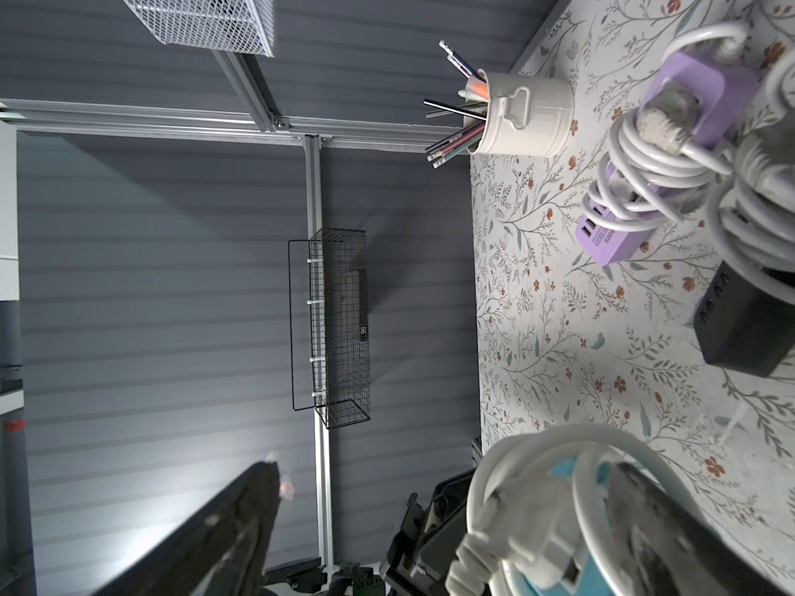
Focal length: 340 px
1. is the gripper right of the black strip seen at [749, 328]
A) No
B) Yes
A
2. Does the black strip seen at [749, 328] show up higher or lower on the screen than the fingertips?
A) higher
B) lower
A
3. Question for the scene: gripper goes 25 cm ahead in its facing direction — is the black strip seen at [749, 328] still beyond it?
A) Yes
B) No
B
